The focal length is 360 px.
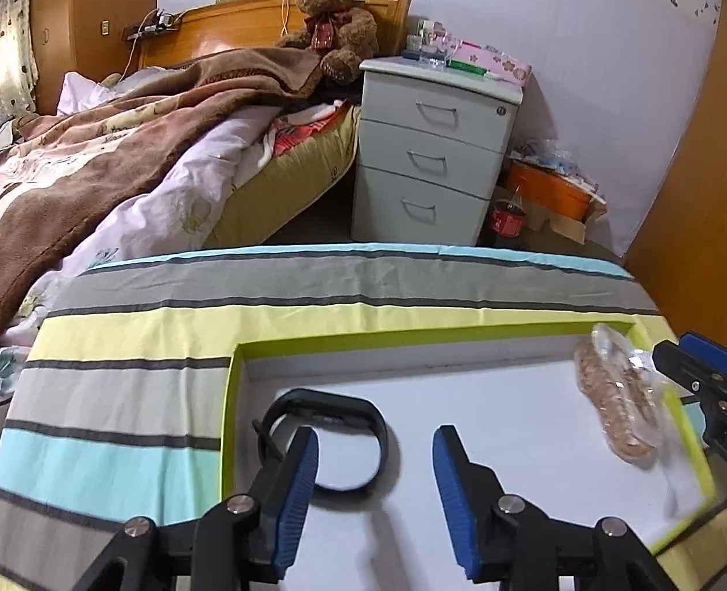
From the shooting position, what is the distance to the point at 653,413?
0.523 ft

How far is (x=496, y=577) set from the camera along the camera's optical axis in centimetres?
5.6

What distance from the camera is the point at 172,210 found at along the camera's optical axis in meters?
0.45

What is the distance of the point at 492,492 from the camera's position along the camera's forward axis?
0.07 m

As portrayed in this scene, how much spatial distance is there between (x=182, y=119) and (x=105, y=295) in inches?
23.38

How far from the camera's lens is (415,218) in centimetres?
101.8

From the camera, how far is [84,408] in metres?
0.17

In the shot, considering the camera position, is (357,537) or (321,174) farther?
(321,174)

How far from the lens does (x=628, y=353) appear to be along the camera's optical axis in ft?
0.62

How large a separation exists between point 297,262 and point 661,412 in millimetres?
281

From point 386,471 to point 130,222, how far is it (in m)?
0.45

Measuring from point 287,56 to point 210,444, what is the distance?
1.06m

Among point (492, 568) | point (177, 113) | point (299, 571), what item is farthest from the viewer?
point (177, 113)

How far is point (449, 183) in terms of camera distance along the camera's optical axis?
0.91 metres

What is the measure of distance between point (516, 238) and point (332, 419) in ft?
3.46

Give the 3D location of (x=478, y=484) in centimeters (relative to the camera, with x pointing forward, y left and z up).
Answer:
(7.9, -3.0, -4.8)

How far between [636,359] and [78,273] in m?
0.56

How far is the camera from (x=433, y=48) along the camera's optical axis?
855 mm

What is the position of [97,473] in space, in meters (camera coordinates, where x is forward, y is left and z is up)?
(0.138, 0.151, -0.092)

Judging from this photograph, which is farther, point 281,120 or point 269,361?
point 281,120

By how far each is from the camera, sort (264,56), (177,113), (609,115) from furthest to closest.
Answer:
(609,115), (264,56), (177,113)

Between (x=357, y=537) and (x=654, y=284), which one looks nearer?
(x=357, y=537)

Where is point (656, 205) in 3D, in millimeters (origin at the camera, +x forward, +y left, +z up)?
(954, -1062, 380)
